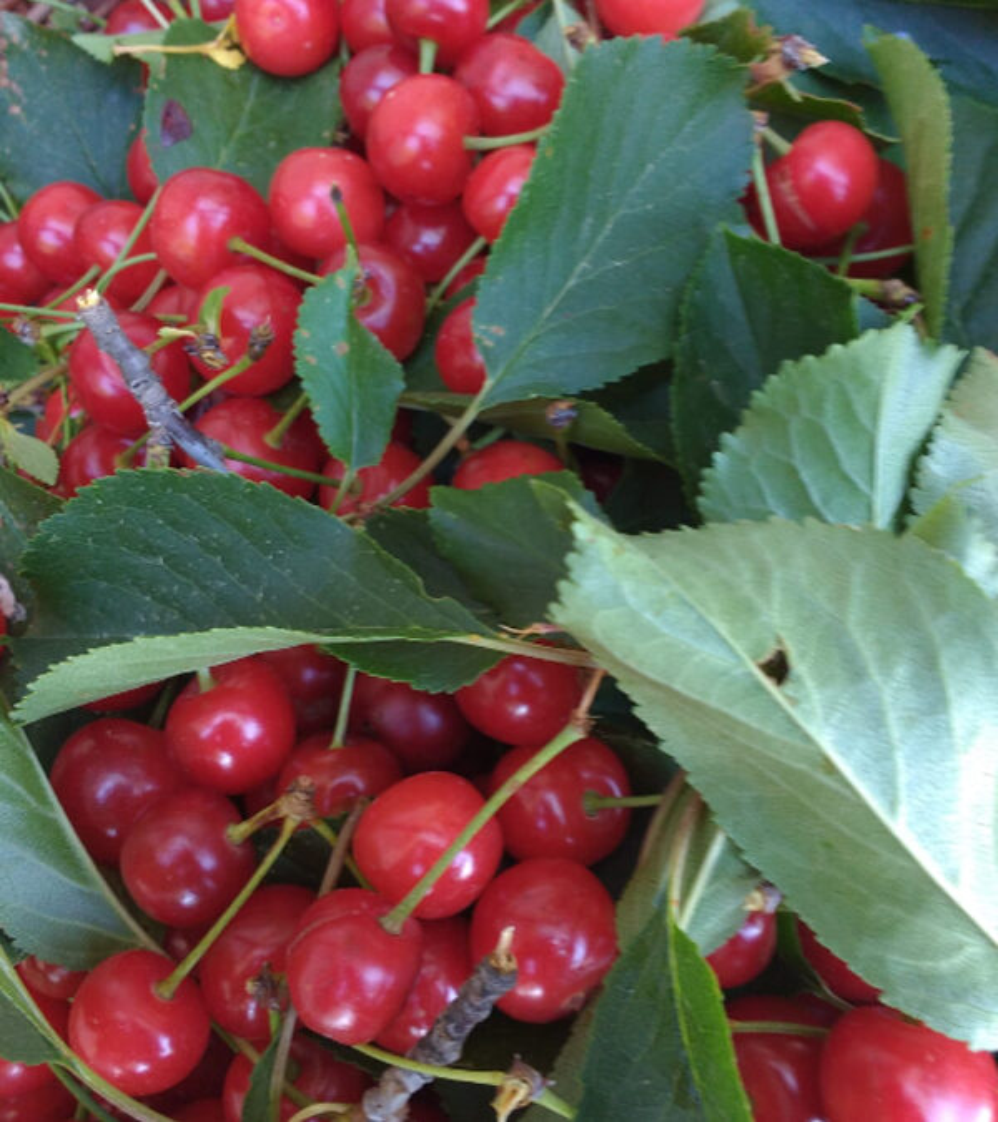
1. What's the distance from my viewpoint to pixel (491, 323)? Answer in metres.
around 0.237 meters
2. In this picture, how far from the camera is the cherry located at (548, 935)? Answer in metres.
around 0.207 meters
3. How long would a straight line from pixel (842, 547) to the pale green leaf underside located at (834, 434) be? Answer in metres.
around 0.026 meters
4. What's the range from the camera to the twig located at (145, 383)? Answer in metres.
around 0.211 meters
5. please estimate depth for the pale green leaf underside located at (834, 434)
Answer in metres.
around 0.203 meters
